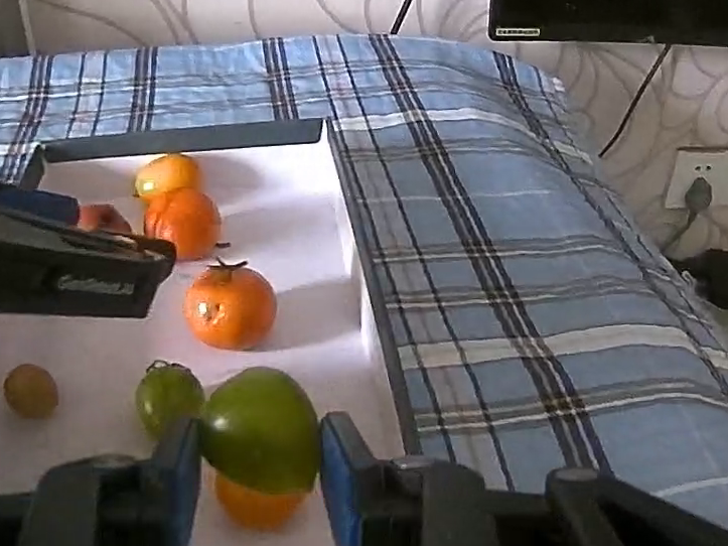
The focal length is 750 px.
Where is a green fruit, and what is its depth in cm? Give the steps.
Position in the image: (262, 429)
Endpoints: (260, 367), (260, 491)
Apparent span = 491 − 367 = 124 px
Actual span ≈ 2.3 cm
Depth = focal length × actual span ÷ apparent span = 750 × 2.3 ÷ 124 = 13.9 cm
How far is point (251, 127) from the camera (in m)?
0.424
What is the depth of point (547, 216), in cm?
40.2
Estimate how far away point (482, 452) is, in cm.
27.2
